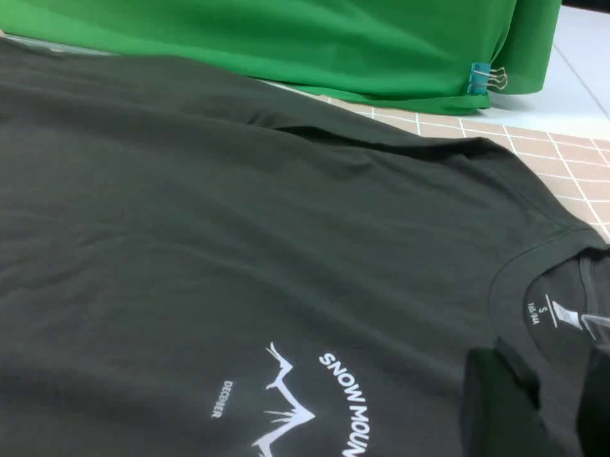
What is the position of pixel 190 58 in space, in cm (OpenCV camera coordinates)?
(-12.6, -18.9, 65.2)

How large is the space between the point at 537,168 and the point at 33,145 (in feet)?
1.486

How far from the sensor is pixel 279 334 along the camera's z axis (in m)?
0.326

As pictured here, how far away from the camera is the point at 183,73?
611mm

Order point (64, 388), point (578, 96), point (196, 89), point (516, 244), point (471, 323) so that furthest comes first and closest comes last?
point (578, 96)
point (196, 89)
point (516, 244)
point (471, 323)
point (64, 388)

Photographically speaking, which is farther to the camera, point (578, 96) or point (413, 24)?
point (578, 96)

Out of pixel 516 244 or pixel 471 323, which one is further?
pixel 516 244

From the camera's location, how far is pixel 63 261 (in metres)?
0.358

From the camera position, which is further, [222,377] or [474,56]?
[474,56]

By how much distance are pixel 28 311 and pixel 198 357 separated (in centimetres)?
9.7

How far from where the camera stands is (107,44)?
654mm

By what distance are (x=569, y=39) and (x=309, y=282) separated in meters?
0.976

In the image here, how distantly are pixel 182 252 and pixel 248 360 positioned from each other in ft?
0.333

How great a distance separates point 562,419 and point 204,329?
0.639 ft

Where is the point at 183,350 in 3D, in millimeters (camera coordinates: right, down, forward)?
(-65, 65, 309)

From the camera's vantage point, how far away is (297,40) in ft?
2.069

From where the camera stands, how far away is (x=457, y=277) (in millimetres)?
391

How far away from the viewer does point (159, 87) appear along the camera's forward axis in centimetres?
57.8

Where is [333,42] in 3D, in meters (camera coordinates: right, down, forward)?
(0.031, -0.202, 0.627)

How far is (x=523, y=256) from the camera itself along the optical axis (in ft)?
1.341

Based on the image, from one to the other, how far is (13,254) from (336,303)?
0.646 ft

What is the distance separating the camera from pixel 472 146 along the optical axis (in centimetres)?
53.8

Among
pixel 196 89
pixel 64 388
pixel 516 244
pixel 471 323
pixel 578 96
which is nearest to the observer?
pixel 64 388
